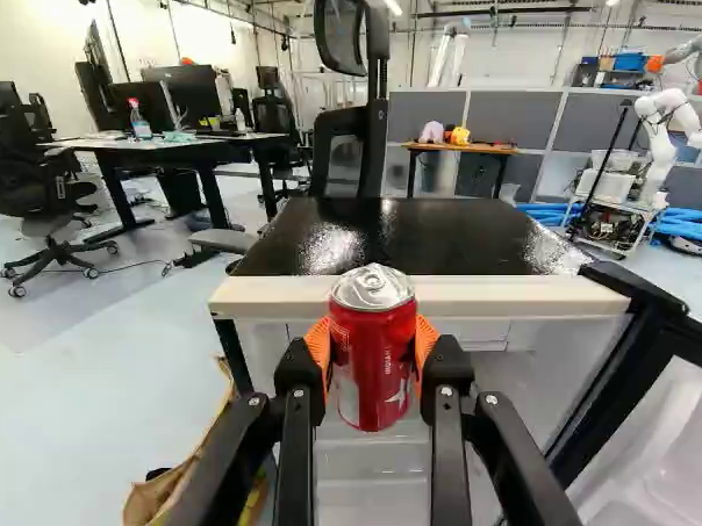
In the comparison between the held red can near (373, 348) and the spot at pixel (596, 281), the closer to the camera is the held red can near (373, 348).
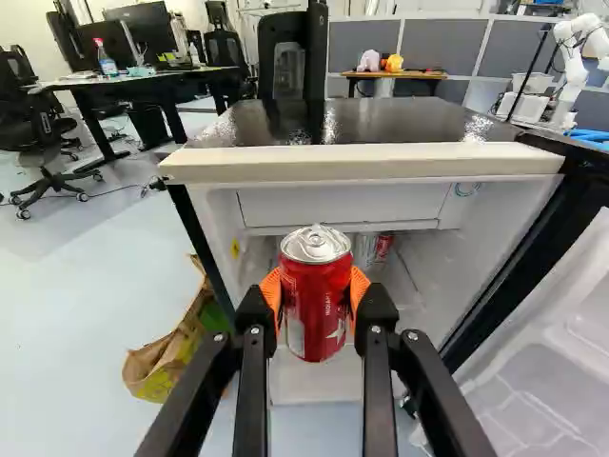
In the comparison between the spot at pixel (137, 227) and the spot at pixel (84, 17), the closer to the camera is the spot at pixel (137, 227).
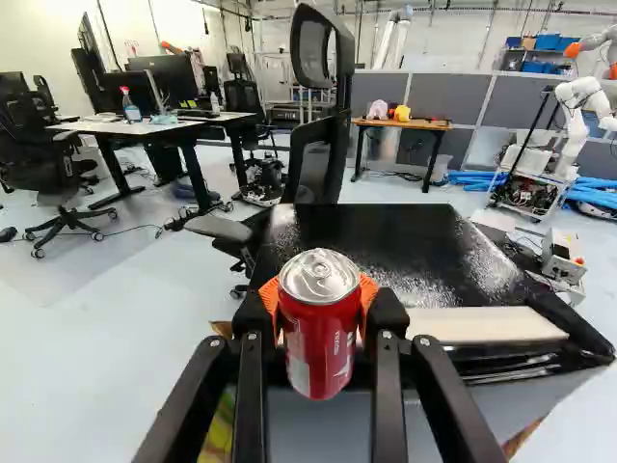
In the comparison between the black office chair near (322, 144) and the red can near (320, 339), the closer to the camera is the red can.
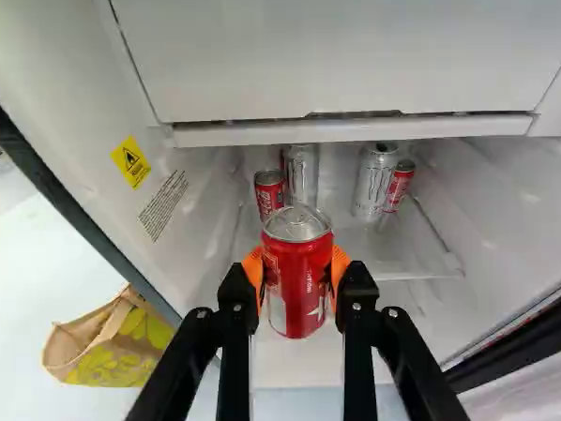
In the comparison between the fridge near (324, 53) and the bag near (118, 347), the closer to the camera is the fridge.
